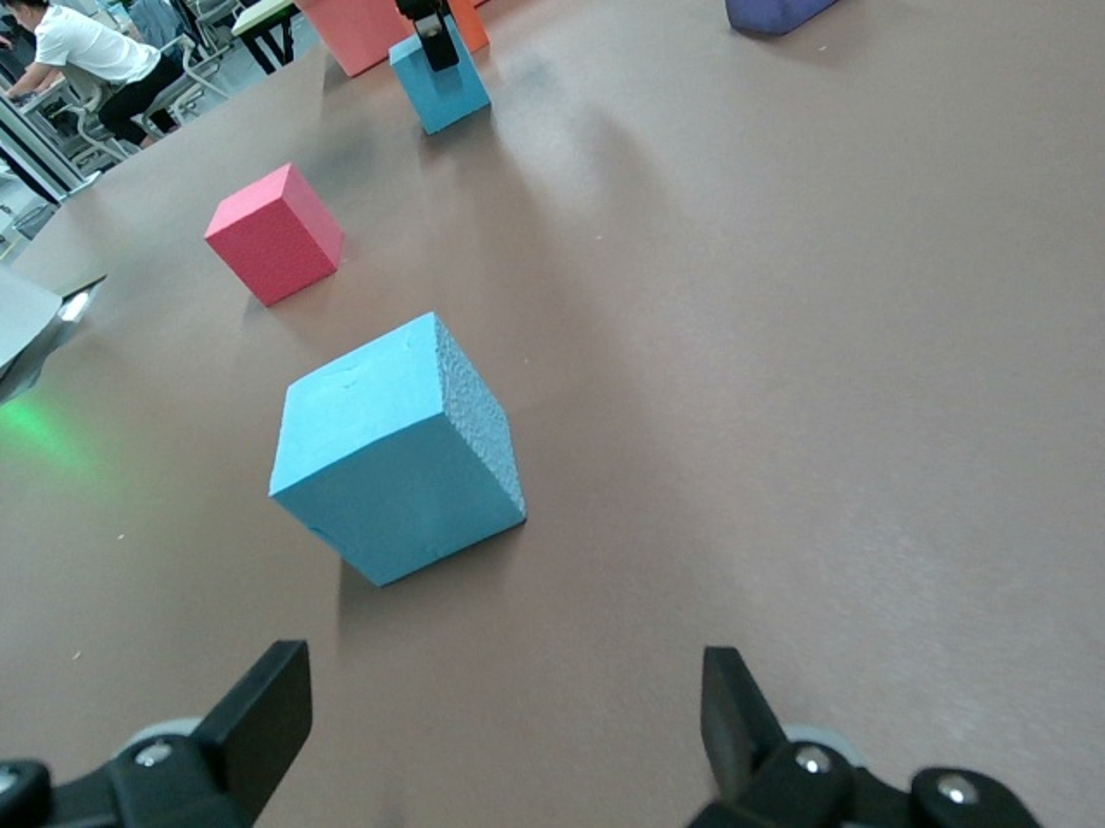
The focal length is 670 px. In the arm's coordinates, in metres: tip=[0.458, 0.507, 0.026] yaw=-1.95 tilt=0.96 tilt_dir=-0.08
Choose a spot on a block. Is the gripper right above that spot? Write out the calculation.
Block: pixel (399, 452)
Going straight down, the gripper lands at: (565, 707)
Gap right in the picture ≈ -0.031 m
Gap up in the picture ≈ 0.063 m
Picture right, in the arm's axes = (cos(yaw), sin(yaw)) = (cos(-1.95), sin(-1.95)) = (-0.370, -0.929)
Picture up, in the arm's axes = (-sin(yaw), cos(yaw)) = (0.929, -0.370)
Move = gap right * picture right + gap up * picture up = -0.031 * (-0.370, -0.929) + 0.063 * (0.929, -0.370) = (0.070, 0.005) m
New position = tip + move = (0.458, 0.507) + (0.070, 0.005) = (0.528, 0.512) m
Length of the move = sqrt(0.070^2 + 0.005^2) = 0.070 m
Lined up (within 0.02 m)? 0.070 >= 0.02, so no
